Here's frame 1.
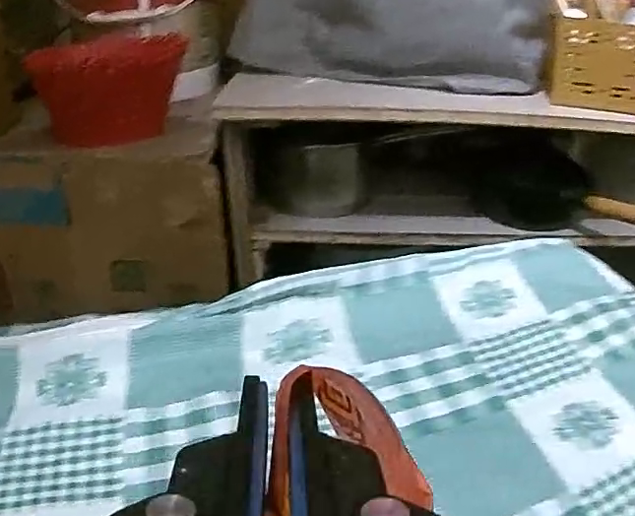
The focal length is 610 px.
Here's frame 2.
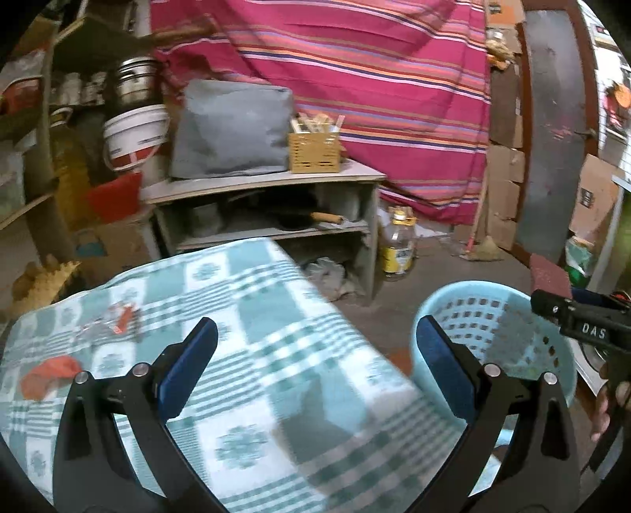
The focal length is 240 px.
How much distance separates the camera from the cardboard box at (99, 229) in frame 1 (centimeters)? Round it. 73 cm
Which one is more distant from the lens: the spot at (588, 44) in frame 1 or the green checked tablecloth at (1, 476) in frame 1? The spot at (588, 44) in frame 1
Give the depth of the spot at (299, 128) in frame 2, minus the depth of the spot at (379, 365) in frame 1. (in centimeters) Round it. 33 cm
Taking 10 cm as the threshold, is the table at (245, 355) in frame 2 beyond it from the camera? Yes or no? Yes
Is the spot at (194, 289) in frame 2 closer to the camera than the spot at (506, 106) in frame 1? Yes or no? Yes
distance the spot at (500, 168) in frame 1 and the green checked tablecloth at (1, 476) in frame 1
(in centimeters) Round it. 87 cm
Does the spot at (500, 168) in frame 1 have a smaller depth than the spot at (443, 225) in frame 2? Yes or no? Yes
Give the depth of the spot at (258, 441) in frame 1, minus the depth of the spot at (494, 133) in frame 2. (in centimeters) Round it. -106 cm
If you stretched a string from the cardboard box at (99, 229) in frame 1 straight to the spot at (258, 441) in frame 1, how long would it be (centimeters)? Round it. 69 cm
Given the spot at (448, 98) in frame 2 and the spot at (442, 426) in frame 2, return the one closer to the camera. The spot at (442, 426) in frame 2
